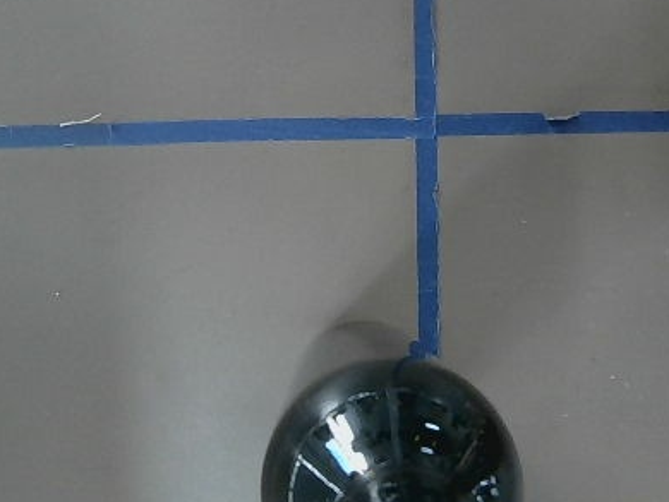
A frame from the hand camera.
1. what's the real distance the spot at pixel (616, 84) to the spot at pixel (242, 410)
Report lengths in cm. No need to be exact. Say it as you would aloud.
Twenty-three centimetres
2. Could you estimate how far the spot at pixel (616, 84) is from the camera? Report lengths in cm. No need to be exact. Say it as you would aloud.
Thirty-six centimetres
3. Could you check if the spot at pixel (652, 494) is closer to the camera than 70 centimetres?
Yep
